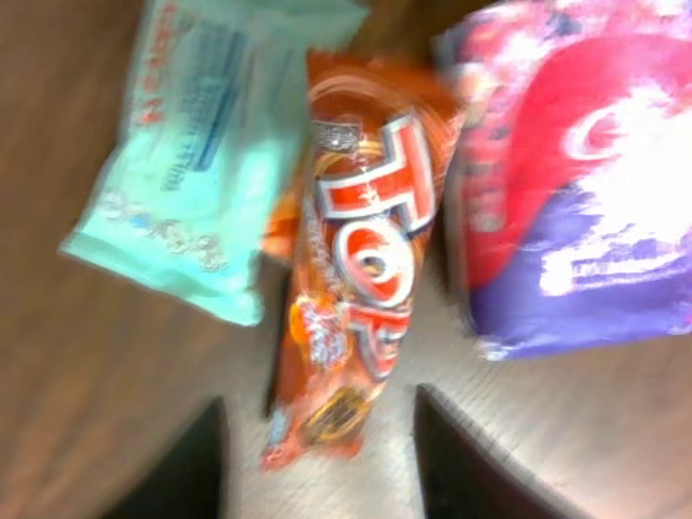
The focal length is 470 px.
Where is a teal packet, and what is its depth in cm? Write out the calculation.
Position in the image: (213, 131)
Endpoints: (126, 105), (293, 162)
Apparent size = √((293 − 126)² + (162 − 105)²) = 176 px
Physical size ≈ 6.6 cm
Depth = focal length × physical size / apparent size = 470 × 6.6 / 176 = 17.6 cm
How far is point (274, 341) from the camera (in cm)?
21.8
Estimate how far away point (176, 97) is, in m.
0.17
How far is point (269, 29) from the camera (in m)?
0.17
